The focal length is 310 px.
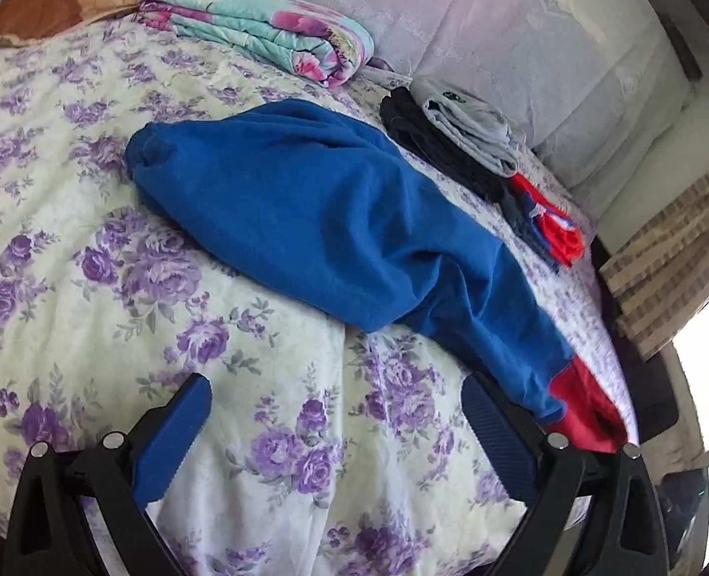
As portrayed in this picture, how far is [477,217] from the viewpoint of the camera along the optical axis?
0.457 m

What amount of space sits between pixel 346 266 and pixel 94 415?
0.129 m

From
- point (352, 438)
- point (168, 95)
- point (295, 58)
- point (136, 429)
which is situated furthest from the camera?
point (295, 58)

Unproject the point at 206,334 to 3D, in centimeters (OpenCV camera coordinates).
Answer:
(-5.7, 1.8, 10.8)

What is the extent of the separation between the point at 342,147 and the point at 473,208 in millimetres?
378

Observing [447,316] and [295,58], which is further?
[295,58]

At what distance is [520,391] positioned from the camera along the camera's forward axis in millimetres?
209

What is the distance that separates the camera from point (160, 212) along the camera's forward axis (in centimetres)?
12.9

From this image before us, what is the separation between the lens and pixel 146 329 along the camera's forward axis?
3.67 inches

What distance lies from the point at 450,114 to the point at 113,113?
49.1 cm

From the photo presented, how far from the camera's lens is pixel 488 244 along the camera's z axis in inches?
8.94

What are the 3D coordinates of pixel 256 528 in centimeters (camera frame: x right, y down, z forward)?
(-3.5, 9.1, 8.4)

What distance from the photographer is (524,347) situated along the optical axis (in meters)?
0.252

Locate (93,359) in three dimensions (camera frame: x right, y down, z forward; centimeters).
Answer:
(-9.0, 2.5, 7.5)

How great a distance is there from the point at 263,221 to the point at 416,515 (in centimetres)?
16.9

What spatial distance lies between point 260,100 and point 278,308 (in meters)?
0.259

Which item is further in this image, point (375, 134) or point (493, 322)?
point (493, 322)

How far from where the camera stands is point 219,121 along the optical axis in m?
0.128

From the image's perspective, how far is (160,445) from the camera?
62mm

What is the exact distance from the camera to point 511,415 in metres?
0.078

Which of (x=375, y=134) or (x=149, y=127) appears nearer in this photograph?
(x=149, y=127)

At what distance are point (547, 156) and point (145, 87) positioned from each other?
107.6cm

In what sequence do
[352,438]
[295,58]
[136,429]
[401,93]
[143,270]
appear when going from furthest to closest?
[401,93] → [295,58] → [352,438] → [143,270] → [136,429]
